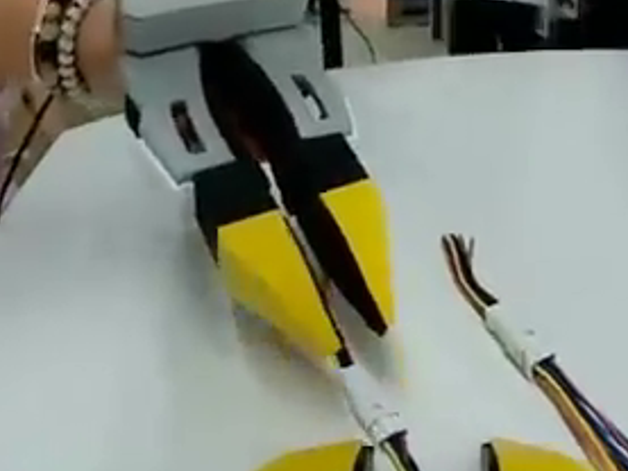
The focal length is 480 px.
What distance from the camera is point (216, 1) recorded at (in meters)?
0.159

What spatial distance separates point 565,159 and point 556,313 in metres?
0.173

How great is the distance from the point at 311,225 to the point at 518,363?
3.41 inches

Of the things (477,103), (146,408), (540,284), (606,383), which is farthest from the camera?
(477,103)

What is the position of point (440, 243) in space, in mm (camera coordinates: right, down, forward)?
(62, 4, 228)

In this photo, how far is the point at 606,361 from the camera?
14.5 cm

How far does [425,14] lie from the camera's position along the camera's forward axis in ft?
17.160

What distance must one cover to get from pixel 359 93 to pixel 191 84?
0.354 m

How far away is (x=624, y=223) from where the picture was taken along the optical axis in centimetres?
22.1

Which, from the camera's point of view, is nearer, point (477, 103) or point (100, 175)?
point (100, 175)

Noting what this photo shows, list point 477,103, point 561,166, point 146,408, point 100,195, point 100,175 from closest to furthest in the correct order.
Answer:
1. point 146,408
2. point 561,166
3. point 100,195
4. point 100,175
5. point 477,103

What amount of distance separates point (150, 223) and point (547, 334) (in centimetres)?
23.3

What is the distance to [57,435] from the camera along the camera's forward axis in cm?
15.1

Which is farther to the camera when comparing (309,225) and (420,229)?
(420,229)

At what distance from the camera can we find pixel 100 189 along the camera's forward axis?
35.5 cm

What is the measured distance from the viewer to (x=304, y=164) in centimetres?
15.8

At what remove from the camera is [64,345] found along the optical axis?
19.6 cm

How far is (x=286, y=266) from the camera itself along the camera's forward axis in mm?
141

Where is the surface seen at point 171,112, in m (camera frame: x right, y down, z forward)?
(-0.052, -0.043, 0.163)

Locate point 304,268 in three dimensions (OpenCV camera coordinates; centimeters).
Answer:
(-0.3, 1.0, 14.2)

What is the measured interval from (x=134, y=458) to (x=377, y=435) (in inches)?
3.23

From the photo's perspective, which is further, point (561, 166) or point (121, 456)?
point (561, 166)

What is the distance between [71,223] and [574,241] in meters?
0.315
